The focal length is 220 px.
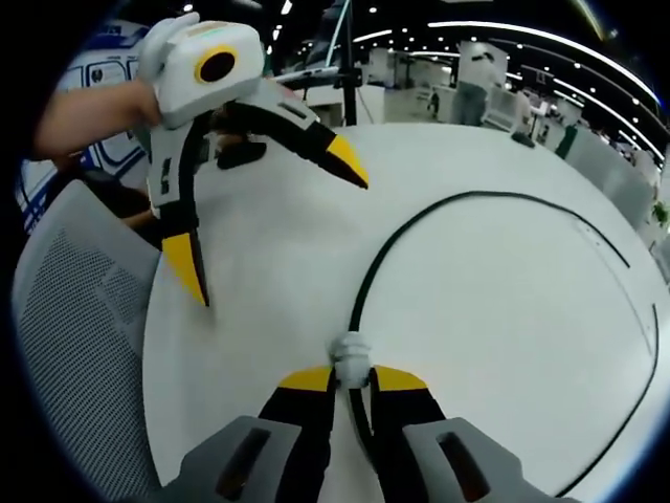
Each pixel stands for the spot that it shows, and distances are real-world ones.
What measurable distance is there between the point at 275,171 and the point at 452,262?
0.275m

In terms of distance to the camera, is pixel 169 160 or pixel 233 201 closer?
pixel 169 160

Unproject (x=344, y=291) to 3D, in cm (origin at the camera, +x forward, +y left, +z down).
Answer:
(16.1, -0.1, 2.3)

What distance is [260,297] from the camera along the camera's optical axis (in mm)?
160

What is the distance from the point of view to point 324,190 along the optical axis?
0.846ft

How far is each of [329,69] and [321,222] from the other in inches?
15.07

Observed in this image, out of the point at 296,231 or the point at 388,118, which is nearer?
the point at 296,231

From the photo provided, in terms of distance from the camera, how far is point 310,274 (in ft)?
0.569

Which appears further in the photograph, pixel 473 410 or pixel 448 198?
pixel 448 198

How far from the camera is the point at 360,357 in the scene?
0.110 metres

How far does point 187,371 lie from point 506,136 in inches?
36.53

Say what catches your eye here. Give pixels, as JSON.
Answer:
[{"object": "cable gland", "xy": [351, 357]}]

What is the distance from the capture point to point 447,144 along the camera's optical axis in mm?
382

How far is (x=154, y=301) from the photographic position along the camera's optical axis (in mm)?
159

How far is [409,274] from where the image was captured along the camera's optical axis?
0.550 feet

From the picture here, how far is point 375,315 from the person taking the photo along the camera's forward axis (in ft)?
0.479

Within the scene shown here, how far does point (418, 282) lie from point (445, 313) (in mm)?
33

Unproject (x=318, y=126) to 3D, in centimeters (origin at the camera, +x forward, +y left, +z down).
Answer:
(15.7, 2.0, -10.9)
